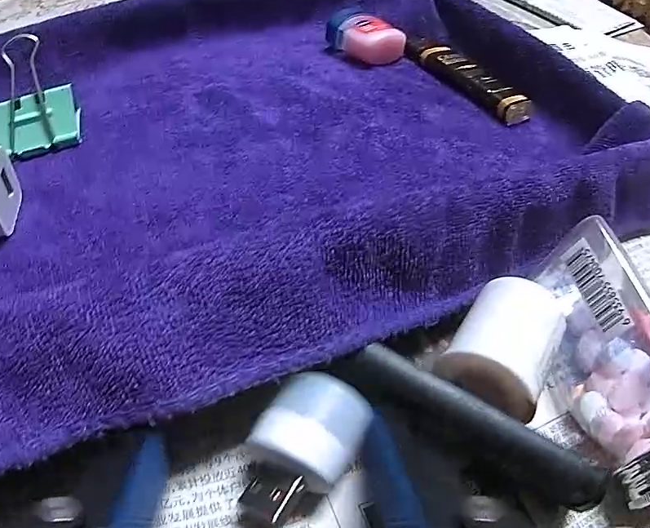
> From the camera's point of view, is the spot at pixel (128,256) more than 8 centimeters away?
Yes.
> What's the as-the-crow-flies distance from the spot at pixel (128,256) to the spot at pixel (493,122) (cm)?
17.2 centimeters.
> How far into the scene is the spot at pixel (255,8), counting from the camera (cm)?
25.6 centimeters.
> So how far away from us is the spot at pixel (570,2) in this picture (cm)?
43.2 centimeters.
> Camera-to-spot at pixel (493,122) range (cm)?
22.2 centimeters.
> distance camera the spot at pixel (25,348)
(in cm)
8.8 centimeters.
